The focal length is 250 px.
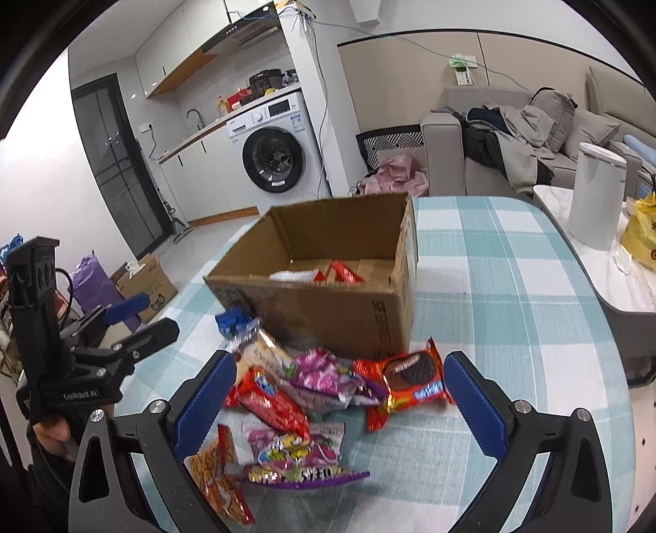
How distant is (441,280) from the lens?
0.321m

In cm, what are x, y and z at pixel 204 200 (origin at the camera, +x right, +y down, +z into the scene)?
(-146.7, -90.6, 234.5)

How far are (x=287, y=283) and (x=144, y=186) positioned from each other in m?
3.059

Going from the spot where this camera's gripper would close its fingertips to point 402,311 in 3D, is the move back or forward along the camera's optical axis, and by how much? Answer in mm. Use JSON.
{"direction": "forward", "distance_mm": 59}

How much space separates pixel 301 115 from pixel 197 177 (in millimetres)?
1477

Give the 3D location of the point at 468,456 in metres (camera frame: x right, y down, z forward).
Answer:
(0.107, 0.144, 0.153)

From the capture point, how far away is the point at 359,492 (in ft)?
0.507

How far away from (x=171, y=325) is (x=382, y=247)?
278 mm

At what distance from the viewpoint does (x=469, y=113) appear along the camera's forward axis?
1.185 meters

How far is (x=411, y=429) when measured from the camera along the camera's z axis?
18.9 cm

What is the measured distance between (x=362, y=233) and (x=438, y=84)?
1989mm

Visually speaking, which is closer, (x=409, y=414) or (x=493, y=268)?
(x=409, y=414)

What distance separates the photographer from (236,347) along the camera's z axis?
23.5cm

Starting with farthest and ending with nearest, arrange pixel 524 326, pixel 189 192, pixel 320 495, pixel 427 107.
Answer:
pixel 189 192 → pixel 427 107 → pixel 524 326 → pixel 320 495

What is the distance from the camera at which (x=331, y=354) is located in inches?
9.77

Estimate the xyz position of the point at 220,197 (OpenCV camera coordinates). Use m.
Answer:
(-1.211, -0.877, 2.250)

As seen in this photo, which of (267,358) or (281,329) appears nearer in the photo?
(267,358)

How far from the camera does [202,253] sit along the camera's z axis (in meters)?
2.007

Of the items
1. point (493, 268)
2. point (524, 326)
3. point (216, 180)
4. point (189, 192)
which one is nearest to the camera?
point (524, 326)

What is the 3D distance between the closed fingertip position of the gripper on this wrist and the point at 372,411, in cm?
10.8

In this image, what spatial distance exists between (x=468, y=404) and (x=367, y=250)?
0.972 feet

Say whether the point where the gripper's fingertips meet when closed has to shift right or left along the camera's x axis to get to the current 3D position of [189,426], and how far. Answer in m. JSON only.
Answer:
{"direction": "left", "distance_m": 0.050}

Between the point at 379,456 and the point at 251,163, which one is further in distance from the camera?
the point at 251,163

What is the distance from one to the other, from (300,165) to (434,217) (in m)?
1.386

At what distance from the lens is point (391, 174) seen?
190.4 centimetres

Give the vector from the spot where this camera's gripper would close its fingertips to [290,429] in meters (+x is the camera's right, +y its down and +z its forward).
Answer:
(-0.039, 0.076, 0.040)

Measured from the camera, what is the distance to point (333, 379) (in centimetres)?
17.9
